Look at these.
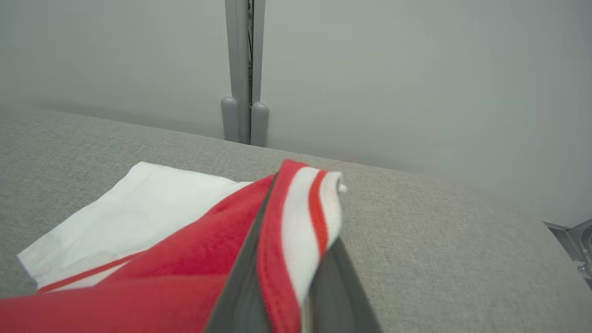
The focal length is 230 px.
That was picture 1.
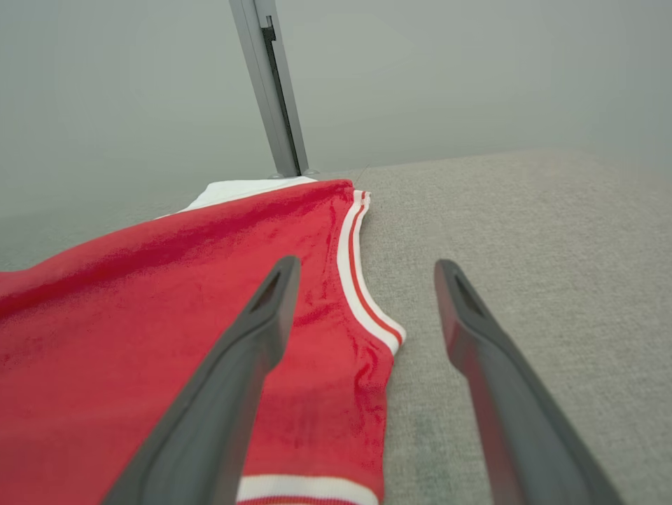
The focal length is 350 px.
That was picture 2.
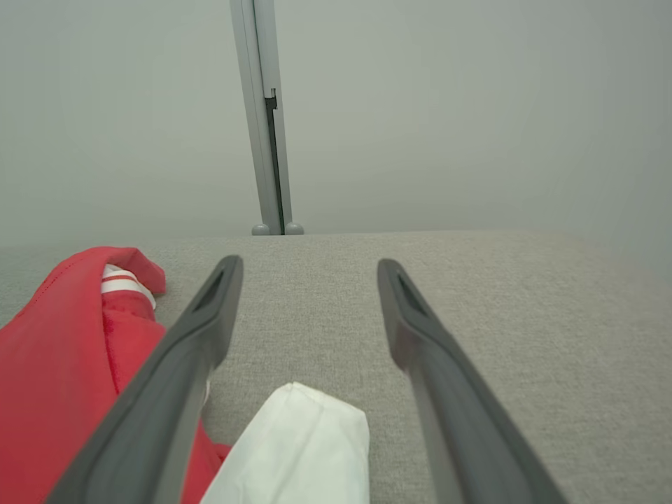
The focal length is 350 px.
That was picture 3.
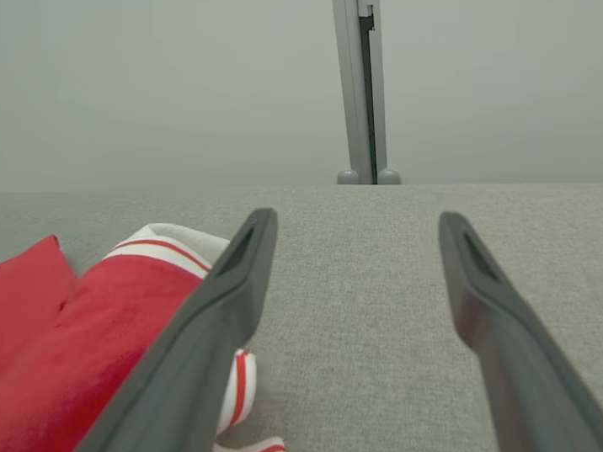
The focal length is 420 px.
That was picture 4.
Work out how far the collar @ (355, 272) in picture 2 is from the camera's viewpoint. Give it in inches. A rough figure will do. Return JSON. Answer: {"value_in": 8}
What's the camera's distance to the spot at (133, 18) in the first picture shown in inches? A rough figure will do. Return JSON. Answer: {"value_in": 14}
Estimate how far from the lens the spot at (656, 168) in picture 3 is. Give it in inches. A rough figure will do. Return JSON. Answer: {"value_in": 25}
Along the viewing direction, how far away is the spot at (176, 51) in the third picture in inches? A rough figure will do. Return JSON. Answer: {"value_in": 21}
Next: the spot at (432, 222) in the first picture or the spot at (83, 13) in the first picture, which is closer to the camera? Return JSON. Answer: {"value": "spot at (432, 222) in the first picture"}
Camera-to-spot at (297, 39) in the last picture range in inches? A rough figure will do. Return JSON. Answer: {"value_in": 24}
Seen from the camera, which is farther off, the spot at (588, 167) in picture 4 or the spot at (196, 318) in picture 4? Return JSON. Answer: {"value": "spot at (588, 167) in picture 4"}
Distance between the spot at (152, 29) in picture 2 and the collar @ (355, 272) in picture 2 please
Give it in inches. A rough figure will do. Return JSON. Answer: {"value_in": 22}
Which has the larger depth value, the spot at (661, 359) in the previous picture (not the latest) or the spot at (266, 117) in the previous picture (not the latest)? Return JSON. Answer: {"value": "spot at (266, 117) in the previous picture (not the latest)"}
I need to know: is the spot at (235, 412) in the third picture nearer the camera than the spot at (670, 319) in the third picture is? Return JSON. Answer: {"value": true}
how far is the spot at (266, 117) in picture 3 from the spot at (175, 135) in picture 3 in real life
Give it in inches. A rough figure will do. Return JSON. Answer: {"value_in": 7}
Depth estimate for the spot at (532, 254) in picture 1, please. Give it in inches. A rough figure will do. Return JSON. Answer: {"value_in": 9}
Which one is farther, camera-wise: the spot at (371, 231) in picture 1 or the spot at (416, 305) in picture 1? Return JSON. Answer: {"value": "spot at (371, 231) in picture 1"}
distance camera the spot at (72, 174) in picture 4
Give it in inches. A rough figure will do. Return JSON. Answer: {"value_in": 34}
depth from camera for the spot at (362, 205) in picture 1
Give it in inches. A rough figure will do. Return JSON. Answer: {"value_in": 9}
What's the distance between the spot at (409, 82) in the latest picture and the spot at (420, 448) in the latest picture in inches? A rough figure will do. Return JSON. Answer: {"value_in": 21}
